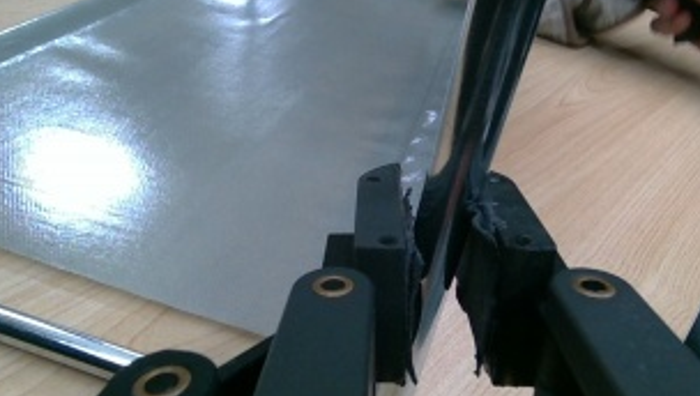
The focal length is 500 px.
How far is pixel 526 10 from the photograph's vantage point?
0.069 meters

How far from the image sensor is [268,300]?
0.185 m

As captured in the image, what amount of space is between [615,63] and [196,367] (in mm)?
457

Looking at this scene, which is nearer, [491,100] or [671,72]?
[491,100]

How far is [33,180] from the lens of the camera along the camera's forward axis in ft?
0.722

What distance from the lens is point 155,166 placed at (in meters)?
0.237

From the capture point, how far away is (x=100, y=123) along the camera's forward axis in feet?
0.848

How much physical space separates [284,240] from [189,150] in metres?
0.076

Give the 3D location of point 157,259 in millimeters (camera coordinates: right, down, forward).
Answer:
(-73, 23, 195)

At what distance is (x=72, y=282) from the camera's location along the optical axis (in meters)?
0.182

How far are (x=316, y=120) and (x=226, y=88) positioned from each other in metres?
0.060

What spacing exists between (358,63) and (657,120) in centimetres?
21.8

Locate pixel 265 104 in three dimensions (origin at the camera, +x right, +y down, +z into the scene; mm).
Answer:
(-48, -54, 293)

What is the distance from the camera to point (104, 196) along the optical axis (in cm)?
21.8

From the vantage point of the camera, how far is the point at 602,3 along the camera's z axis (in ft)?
1.336

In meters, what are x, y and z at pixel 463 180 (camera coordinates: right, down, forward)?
(0.020, -0.003, 0.084)

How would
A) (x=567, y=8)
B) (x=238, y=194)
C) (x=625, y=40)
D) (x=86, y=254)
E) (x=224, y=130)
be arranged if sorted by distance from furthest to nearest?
(x=625, y=40)
(x=567, y=8)
(x=224, y=130)
(x=238, y=194)
(x=86, y=254)

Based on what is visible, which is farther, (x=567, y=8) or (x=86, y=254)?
(x=567, y=8)

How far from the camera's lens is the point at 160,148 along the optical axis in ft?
0.817

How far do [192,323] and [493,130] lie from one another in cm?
13.3

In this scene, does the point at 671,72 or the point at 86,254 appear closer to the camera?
the point at 86,254

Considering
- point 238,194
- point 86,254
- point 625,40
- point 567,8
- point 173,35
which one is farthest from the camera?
point 625,40

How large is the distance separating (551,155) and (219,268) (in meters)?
0.200
